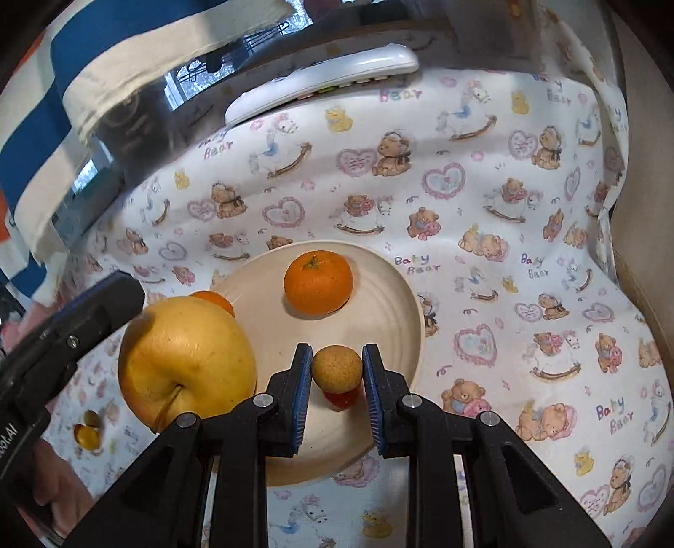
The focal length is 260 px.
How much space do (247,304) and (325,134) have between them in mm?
153

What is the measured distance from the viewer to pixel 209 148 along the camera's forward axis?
0.158 m

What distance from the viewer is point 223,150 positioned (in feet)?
0.514

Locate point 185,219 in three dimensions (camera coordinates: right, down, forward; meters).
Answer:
(-0.136, -0.058, 0.198)

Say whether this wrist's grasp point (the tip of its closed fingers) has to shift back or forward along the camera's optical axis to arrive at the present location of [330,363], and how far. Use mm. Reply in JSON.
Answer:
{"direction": "back", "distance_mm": 18}

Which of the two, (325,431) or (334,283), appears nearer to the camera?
(325,431)

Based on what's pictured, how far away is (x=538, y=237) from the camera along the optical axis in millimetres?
181

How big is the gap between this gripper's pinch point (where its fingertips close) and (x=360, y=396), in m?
0.031

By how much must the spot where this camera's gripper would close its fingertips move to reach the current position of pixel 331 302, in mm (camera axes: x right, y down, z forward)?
(-5, -24, 49)

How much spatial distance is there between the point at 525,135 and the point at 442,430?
198mm

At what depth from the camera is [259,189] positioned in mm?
182

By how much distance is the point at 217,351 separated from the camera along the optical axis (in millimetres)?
116

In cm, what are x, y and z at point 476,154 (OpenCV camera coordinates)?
(10.2, -9.5, 15.2)

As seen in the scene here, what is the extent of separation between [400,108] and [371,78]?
2.7cm

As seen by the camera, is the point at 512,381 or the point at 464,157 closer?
the point at 512,381

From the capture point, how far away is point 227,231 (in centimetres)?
21.7

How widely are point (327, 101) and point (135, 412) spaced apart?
21.8cm

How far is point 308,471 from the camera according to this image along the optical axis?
0.342 ft

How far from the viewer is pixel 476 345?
143mm

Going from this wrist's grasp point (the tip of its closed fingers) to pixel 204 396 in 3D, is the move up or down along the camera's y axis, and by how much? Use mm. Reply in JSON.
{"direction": "down", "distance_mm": 21}

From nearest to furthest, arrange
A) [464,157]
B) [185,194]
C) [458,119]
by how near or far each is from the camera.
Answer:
[458,119] → [464,157] → [185,194]

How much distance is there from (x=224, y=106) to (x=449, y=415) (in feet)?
1.105

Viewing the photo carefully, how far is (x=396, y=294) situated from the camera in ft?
0.559

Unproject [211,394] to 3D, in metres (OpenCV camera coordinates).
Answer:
(-0.064, 0.056, 0.113)

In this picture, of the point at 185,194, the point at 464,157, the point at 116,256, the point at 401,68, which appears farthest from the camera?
the point at 116,256

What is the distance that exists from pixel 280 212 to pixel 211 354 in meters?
0.130
